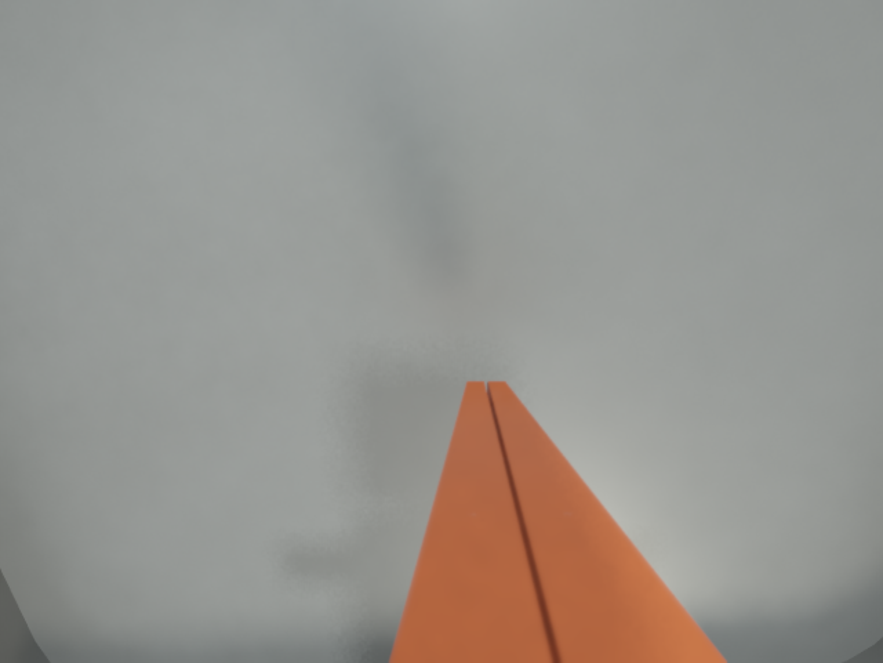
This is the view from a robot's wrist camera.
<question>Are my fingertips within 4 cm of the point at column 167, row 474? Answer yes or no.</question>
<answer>no</answer>
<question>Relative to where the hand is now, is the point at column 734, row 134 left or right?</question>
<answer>right</answer>
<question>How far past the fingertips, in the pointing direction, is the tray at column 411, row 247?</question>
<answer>0.8 in</answer>
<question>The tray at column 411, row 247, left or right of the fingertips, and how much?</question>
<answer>0.7 in left</answer>
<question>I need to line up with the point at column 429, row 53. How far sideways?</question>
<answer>0.5 in left</answer>
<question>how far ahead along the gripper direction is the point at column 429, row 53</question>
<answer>0.8 in</answer>
